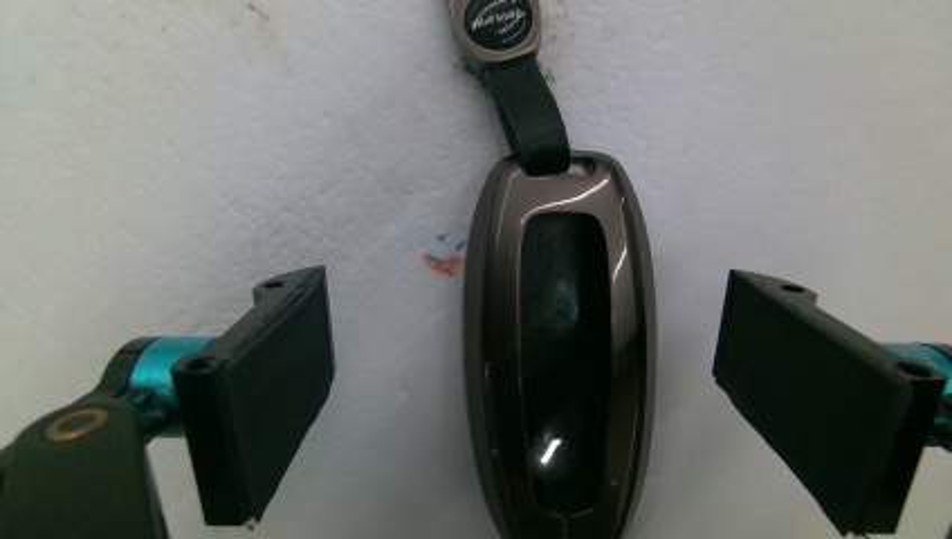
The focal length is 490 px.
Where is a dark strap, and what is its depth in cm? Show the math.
Position in the image: (531, 115)
Edge pixels: (503, 127), (555, 107)
Apparent size = sqrt((555 - 503)**2 + (127 - 107)**2) = 56 px
Real size ~ 1.3 cm
Depth = focal length * real size / apparent size = 490 * 1.3 / 56 = 11.4 cm
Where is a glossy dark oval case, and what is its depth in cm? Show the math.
Position in the image: (560, 284)
Edge pixels: (465, 345), (654, 345)
Apparent size = 654 - 465 = 189 px
Real size ~ 3.9 cm
Depth = focal length * real size / apparent size = 490 * 3.9 / 189 = 10.1 cm
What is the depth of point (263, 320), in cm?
7.4
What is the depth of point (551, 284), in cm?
10.4
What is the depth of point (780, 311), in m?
0.077
